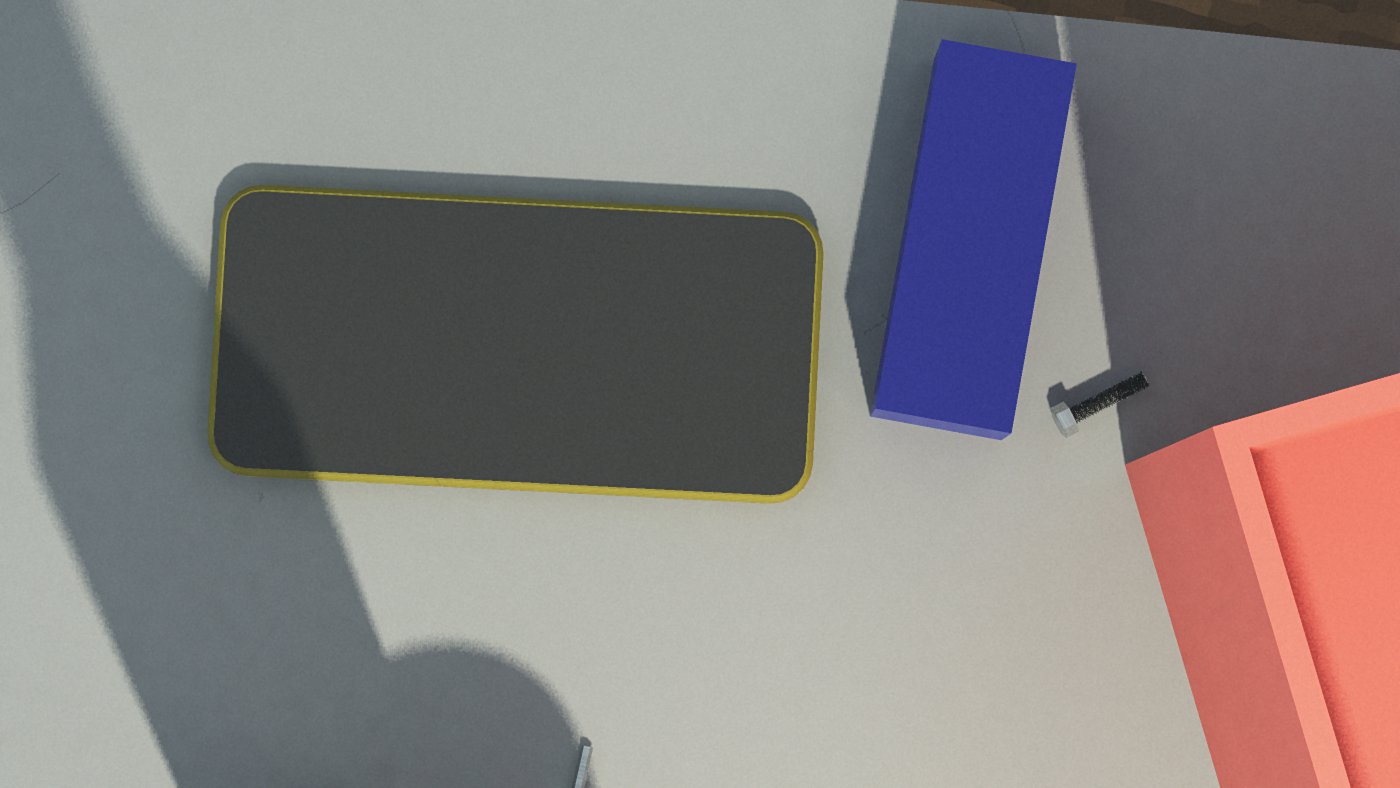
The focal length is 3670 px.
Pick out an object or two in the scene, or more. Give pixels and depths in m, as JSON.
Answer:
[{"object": "phone", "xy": [516, 344], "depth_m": 0.975}]

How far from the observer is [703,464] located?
0.973 metres

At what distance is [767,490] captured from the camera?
38.29 inches

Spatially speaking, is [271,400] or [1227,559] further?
[271,400]

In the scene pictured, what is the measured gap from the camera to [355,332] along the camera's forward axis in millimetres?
976

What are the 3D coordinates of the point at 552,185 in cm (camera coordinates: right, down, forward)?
(-4.0, -5.6, 98.7)

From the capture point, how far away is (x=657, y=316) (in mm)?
976

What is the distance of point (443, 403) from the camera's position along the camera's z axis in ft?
3.196

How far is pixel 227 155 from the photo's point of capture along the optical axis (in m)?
0.987

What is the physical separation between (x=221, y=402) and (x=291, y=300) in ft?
0.108

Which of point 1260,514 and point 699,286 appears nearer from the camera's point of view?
point 1260,514

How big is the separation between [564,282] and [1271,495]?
0.197 meters

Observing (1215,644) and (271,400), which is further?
(271,400)

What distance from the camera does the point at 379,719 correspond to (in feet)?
3.205

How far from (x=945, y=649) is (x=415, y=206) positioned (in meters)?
0.184

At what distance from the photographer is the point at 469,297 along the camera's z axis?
0.976 metres

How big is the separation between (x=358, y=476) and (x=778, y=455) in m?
0.111

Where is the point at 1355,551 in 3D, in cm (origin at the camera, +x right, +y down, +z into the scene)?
(17.4, 4.2, 97.7)
